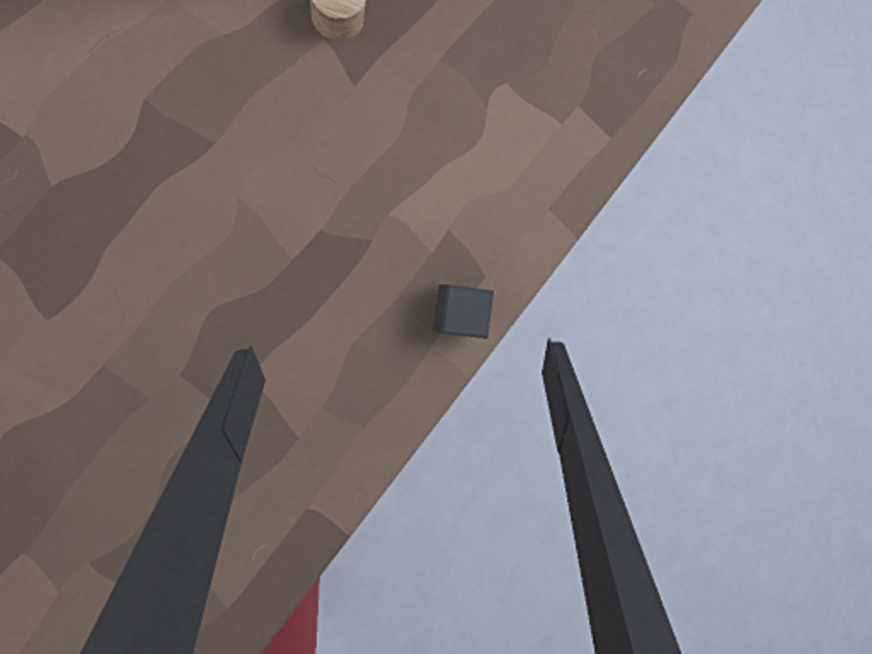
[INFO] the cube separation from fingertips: 145 millimetres
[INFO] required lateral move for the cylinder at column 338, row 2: Left
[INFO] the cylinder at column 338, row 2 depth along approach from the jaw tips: 212 millimetres
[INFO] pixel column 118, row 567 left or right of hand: Left
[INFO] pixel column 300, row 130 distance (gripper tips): 197 millimetres
